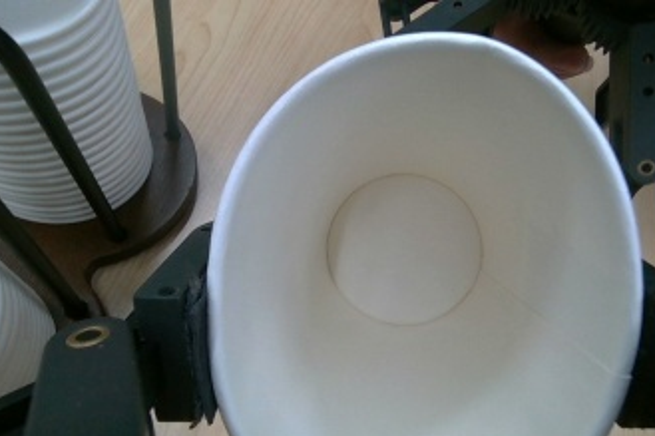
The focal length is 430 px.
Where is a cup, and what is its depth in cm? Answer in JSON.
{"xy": [423, 261], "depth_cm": 13.1}
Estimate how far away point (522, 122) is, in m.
0.079
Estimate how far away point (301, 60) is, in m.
0.297
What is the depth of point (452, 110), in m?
0.085
